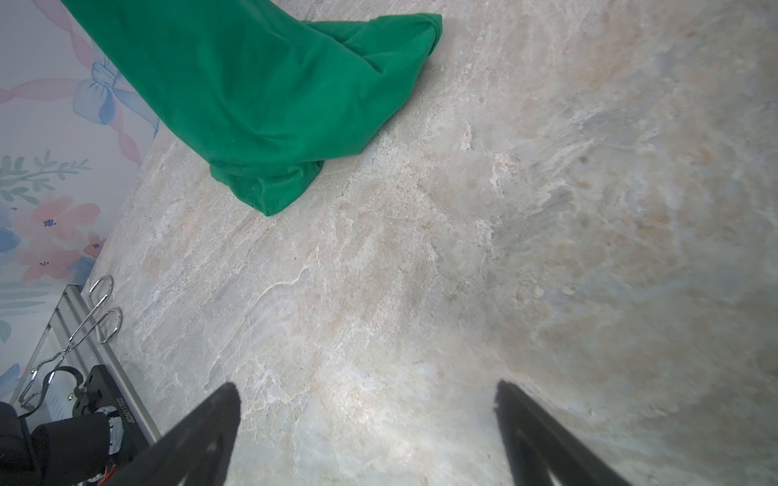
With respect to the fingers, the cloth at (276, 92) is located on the left.
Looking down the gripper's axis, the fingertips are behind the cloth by 0.21 metres.
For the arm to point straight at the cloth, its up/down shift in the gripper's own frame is 0.09 metres up.
